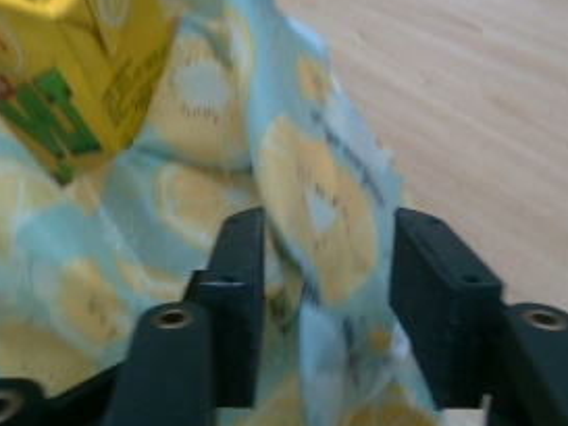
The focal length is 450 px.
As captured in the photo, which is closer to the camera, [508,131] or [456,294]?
[456,294]

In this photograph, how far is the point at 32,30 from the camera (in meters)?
0.128

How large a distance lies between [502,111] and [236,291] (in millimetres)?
217

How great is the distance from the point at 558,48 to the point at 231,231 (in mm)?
266

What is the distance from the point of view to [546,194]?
20.6 cm

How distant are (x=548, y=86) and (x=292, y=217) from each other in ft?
0.704

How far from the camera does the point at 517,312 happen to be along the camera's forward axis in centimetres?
6.8

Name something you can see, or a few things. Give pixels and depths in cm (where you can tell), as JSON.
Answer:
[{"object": "carton", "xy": [38, 38], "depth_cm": 13.0}, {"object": "bag", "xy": [194, 100]}]

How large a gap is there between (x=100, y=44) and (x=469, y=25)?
23.2 centimetres

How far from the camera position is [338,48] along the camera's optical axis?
0.889ft

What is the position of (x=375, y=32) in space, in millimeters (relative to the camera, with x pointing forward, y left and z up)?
(280, -57, 112)

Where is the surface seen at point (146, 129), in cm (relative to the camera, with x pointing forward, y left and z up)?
(16.5, 5.0, 3.0)

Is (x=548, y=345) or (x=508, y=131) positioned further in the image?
(x=508, y=131)

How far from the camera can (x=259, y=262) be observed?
0.265ft

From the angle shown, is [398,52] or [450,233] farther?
[398,52]

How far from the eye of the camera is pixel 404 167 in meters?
0.218

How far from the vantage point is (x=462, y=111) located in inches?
9.38

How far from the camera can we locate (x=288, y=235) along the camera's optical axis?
10.1 centimetres
